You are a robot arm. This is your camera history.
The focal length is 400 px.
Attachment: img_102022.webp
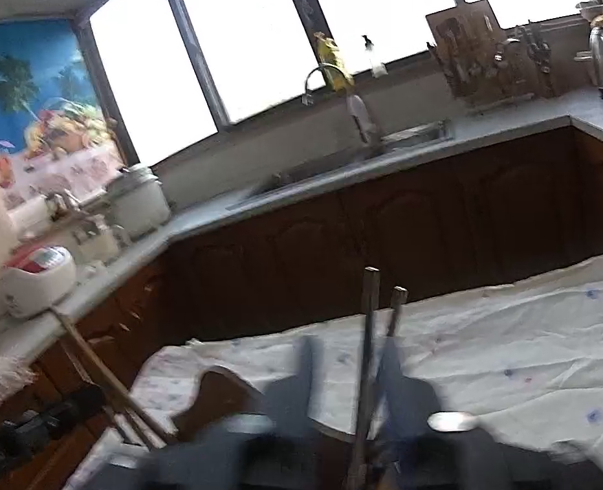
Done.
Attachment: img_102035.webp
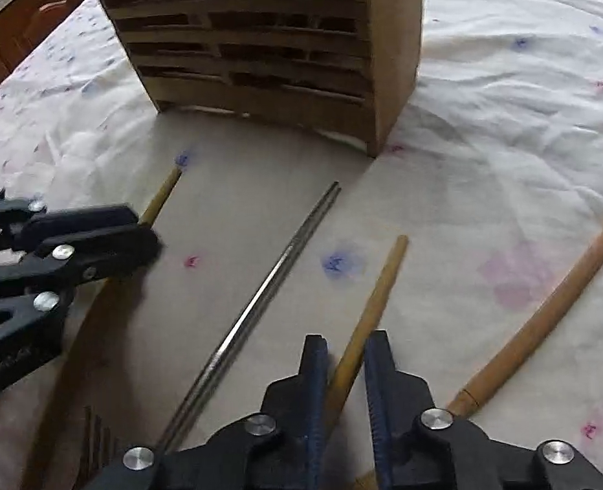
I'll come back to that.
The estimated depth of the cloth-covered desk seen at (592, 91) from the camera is 16 centimeters.
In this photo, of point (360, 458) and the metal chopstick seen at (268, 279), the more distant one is the metal chopstick seen at (268, 279).
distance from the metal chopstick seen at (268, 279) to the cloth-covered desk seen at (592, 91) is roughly 20 centimeters
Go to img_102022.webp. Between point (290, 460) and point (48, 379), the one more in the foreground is point (290, 460).
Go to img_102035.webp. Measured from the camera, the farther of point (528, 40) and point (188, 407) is point (528, 40).
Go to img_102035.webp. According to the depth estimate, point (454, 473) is 6 centimeters from the camera.
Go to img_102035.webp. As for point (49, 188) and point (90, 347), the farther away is point (49, 188).
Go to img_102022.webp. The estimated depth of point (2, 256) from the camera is 129 centimeters.
